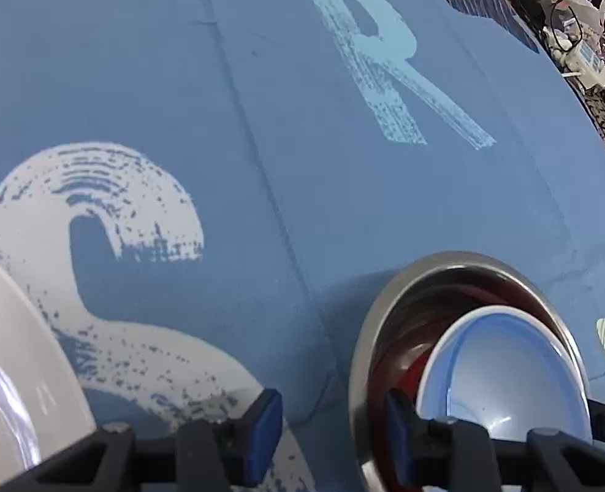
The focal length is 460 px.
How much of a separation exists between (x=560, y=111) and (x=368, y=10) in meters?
0.25

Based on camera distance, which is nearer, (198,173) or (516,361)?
(516,361)

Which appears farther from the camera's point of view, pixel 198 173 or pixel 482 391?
pixel 198 173

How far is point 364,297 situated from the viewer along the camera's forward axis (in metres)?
0.23

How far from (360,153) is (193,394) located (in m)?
0.17

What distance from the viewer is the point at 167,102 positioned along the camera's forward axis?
0.23 m

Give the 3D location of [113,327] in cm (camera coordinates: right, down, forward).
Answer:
(-7.7, 3.1, 17.3)

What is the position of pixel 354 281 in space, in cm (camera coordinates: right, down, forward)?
(2.6, 1.8, 22.8)

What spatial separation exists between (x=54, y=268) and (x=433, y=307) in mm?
161

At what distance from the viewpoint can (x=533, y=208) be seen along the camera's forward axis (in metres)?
0.33

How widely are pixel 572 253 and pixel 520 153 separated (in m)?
0.10

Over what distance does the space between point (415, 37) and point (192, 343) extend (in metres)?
0.32

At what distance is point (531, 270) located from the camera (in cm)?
29.1

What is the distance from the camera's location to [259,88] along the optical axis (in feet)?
0.86

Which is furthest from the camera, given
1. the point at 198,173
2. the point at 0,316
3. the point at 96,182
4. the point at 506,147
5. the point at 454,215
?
the point at 506,147

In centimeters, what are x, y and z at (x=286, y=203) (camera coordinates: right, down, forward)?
(-0.8, -2.2, 23.2)

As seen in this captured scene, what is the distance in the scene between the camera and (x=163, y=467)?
0.09 meters

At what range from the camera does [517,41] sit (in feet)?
1.58

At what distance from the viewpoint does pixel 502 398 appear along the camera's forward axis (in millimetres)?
168

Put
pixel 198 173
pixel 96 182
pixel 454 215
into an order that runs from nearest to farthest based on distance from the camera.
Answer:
pixel 96 182, pixel 198 173, pixel 454 215

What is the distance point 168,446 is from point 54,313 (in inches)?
4.05

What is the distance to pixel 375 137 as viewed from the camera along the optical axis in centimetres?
28.3
